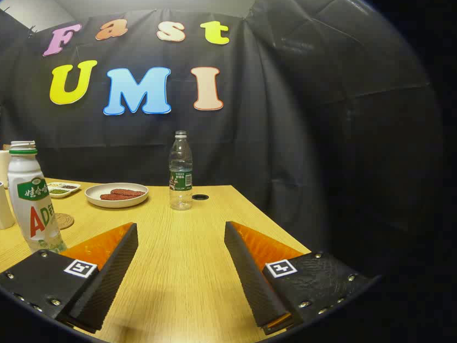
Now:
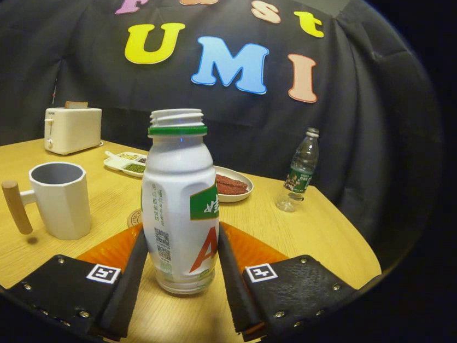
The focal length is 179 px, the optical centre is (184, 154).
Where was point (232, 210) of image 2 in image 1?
[121, 213]
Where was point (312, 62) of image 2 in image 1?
[216, 71]
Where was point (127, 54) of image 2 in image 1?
[51, 97]
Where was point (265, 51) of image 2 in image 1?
[167, 72]
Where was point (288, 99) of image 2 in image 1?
[194, 111]
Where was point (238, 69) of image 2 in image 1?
[143, 94]
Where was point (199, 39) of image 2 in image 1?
[108, 73]
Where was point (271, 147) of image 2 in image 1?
hidden
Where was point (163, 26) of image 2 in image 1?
[79, 65]
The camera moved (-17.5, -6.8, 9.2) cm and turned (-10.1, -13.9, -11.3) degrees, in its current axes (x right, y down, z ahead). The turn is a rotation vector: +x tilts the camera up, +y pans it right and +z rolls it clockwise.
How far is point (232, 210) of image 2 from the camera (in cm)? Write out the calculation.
Same point in image 1: (121, 213)
Lens distortion: too large to triangulate
Depth ≈ 35.6 cm
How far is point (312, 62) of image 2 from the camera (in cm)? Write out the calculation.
Same point in image 1: (216, 71)
Lens distortion: too large to triangulate
Depth ≈ 61.9 cm
